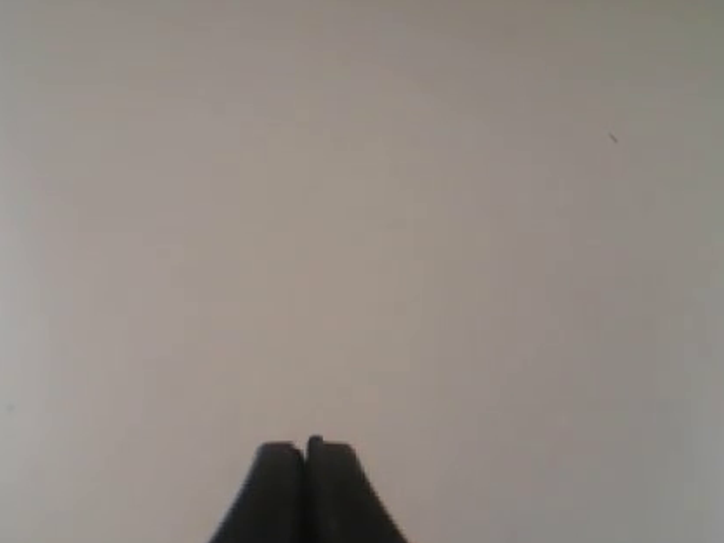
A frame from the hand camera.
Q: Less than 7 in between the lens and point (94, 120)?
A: No.
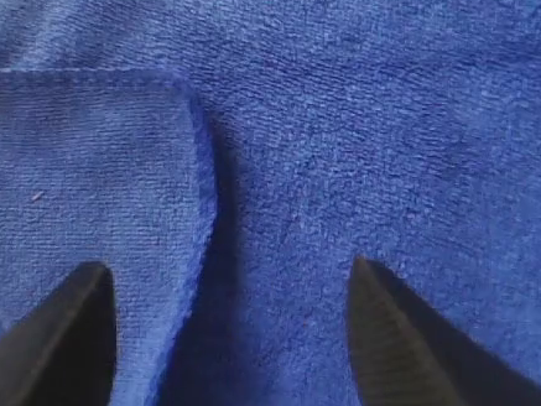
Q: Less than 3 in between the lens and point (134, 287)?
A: No.
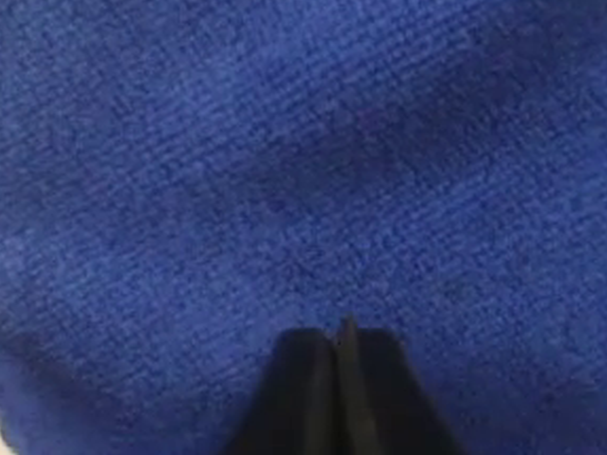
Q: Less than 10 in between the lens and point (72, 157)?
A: Yes.
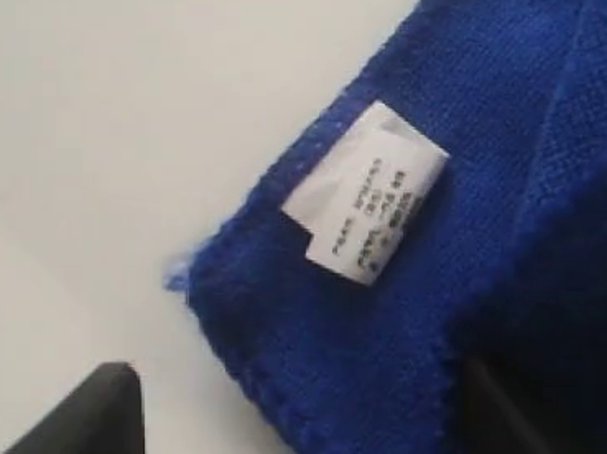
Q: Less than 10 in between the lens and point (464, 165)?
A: Yes.
